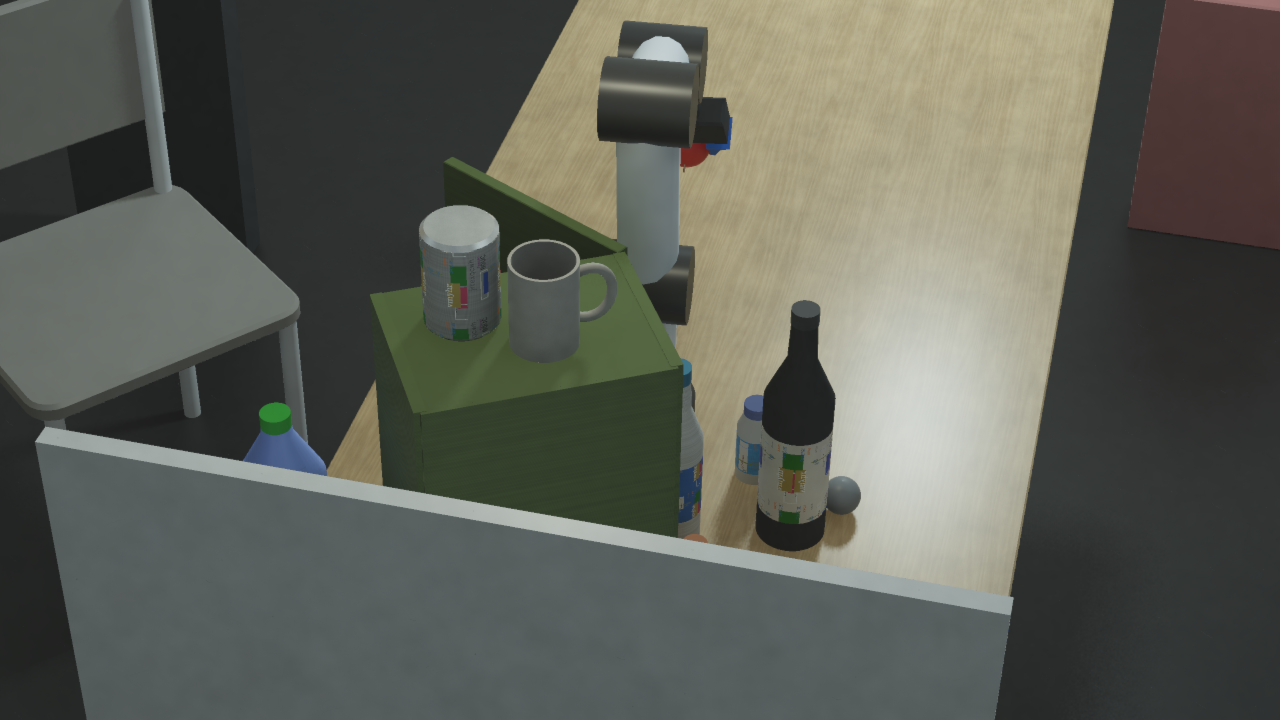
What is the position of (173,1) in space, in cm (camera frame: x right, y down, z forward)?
(-80.2, -61.6, 406.3)

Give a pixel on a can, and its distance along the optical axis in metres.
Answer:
(460, 272), 2.173 metres

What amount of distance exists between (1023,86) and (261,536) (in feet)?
5.683

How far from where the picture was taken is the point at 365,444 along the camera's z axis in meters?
2.700

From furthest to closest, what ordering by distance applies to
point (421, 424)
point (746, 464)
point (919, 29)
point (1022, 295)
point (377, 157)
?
point (377, 157)
point (919, 29)
point (1022, 295)
point (746, 464)
point (421, 424)

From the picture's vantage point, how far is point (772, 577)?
1.814 meters

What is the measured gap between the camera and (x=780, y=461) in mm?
2497

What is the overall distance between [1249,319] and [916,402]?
5.585 ft

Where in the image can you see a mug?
[550,299]

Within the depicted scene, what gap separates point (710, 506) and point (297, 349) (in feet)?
3.659

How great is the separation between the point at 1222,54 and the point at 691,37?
72.81 inches

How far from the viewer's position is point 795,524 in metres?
2.546

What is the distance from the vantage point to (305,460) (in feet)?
7.472

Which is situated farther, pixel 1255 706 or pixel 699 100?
pixel 1255 706

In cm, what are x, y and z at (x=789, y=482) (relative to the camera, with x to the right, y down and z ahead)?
(15.9, 13.0, 251.0)

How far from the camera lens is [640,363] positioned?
2.205m

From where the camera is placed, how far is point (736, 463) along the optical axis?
2.655 m

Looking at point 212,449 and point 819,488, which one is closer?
point 819,488

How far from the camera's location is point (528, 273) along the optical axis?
7.261ft
